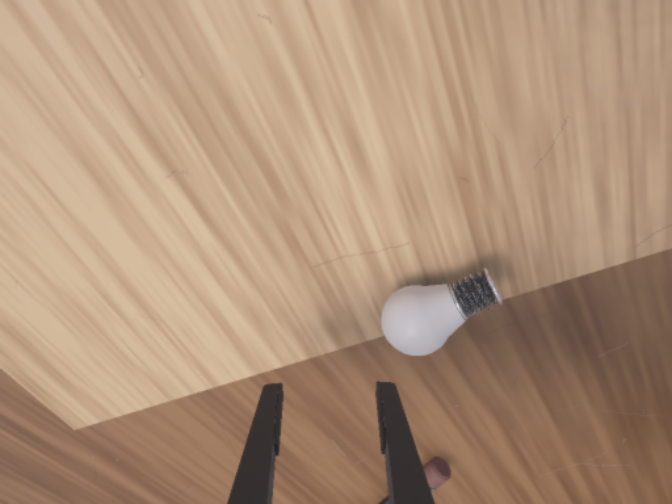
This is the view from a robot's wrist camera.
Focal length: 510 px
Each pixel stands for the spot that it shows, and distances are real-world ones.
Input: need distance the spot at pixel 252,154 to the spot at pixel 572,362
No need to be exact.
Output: ~5 inches
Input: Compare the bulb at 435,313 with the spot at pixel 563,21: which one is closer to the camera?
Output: The spot at pixel 563,21 is closest.
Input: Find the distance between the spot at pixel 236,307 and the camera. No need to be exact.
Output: I'd say 6 inches.
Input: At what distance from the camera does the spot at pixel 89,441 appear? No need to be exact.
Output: 8 inches.
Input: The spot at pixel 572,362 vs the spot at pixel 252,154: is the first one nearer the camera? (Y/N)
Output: N
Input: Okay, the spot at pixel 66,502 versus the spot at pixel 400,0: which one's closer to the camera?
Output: The closer one is the spot at pixel 400,0.
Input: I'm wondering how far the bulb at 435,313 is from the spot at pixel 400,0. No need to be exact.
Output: Best guess: 3 inches.
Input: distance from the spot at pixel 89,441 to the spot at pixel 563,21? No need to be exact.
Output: I'd say 8 inches.
